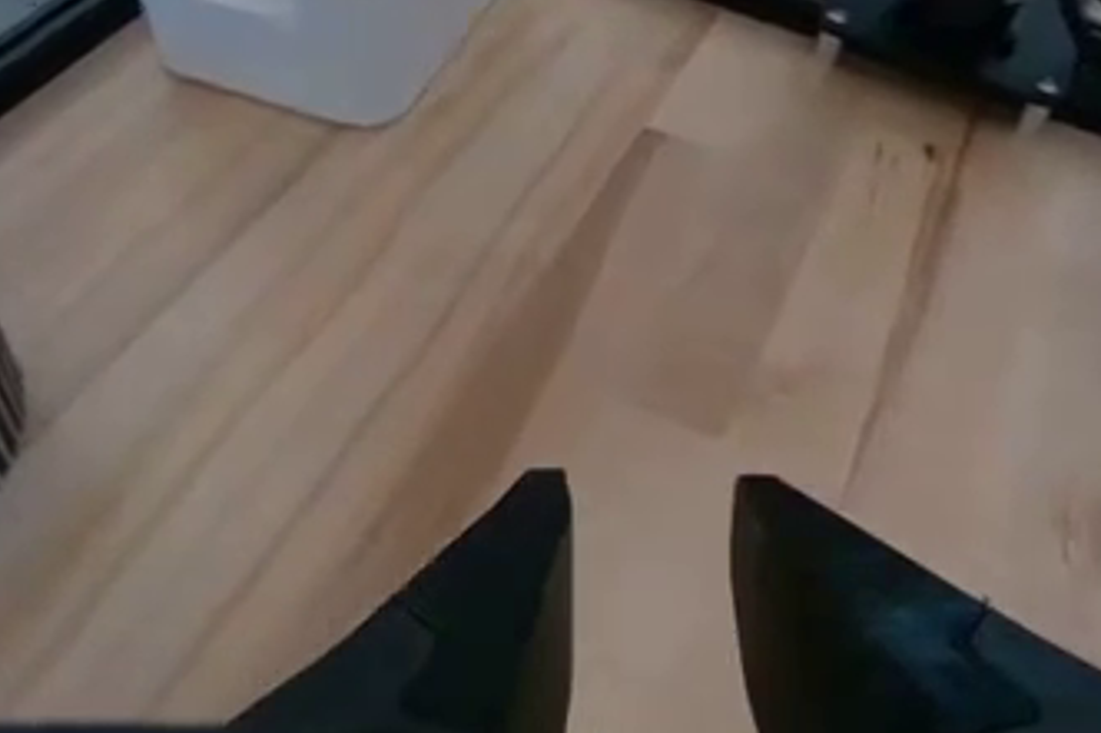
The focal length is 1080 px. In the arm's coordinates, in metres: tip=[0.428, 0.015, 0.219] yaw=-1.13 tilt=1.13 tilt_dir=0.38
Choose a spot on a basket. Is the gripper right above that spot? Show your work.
Basket: pixel (339, 8)
Going straight down, the gripper lands: below the picture
Error right in the picture: about -0.091 m
Error up in the picture: about 0.337 m
Picture right, in the arm's axes = (cos(yaw), sin(yaw)) = (cos(-1.13), sin(-1.13)) = (0.427, -0.904)
Picture up, in the arm's axes = (-sin(yaw), cos(yaw)) = (0.904, 0.427)
Move = error right * picture right + error up * picture up = -0.091 * (0.427, -0.904) + 0.337 * (0.904, 0.427) = (0.266, 0.226) m
Goal = tip + move = (0.428, 0.015) + (0.266, 0.226) = (0.694, 0.241) m
Distance to move = sqrt(0.266^2 + 0.226^2) = 0.349 m
Lined up (within 0.02 m)? 0.349 >= 0.02, so no
